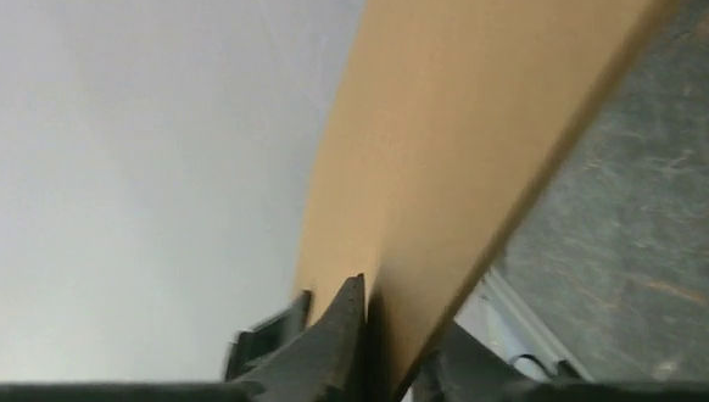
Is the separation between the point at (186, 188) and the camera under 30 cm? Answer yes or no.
no

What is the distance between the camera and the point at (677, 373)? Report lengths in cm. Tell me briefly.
Roughly 35.5 cm.

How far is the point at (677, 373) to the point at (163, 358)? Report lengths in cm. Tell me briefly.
Straight line: 58.3 cm.

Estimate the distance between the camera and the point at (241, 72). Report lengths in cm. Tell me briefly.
Roughly 56.5 cm from the viewpoint.

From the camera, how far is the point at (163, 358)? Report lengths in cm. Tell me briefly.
Somewhere near 68.2 cm.

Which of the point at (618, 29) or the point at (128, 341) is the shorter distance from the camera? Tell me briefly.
The point at (618, 29), I think.

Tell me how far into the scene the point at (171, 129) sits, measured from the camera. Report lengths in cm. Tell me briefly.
Looks like 57.4 cm.

